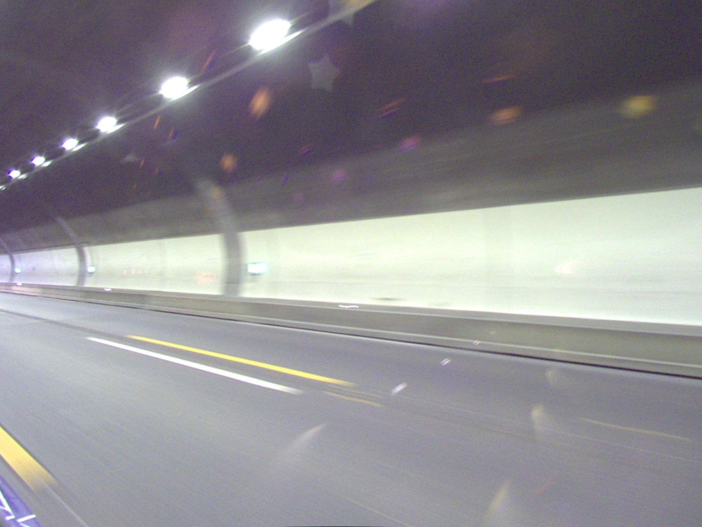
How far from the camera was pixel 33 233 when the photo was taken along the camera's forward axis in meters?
35.7

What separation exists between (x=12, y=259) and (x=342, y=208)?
45.2 meters

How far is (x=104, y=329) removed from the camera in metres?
13.5

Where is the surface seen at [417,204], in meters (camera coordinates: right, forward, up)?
(2.09, 13.73, 1.78)

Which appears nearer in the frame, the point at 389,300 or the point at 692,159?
the point at 692,159

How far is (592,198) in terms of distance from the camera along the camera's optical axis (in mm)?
10841

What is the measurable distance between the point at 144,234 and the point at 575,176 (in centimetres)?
2265

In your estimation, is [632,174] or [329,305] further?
[329,305]

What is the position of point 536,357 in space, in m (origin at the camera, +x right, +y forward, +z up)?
(2.82, 6.75, -1.38)

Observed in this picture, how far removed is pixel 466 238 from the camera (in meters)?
13.2

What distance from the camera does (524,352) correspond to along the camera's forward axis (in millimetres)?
6864

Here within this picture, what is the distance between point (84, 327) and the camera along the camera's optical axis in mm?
13904

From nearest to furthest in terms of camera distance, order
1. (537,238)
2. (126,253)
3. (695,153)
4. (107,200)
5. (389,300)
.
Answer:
1. (695,153)
2. (537,238)
3. (389,300)
4. (107,200)
5. (126,253)

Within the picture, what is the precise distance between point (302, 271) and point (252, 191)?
373 cm

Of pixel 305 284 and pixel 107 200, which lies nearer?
pixel 305 284

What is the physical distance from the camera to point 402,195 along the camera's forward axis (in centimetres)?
1385

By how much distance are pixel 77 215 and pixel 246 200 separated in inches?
678

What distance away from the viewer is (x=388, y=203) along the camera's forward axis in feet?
47.1

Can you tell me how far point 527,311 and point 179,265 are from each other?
18631 mm

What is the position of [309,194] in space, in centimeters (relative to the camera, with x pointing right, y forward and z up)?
(-154, 1611, 246)

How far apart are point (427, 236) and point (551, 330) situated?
448 cm

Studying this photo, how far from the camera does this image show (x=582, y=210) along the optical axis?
11.1 metres

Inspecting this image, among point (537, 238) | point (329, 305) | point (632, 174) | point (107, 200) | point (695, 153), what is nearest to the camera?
point (695, 153)
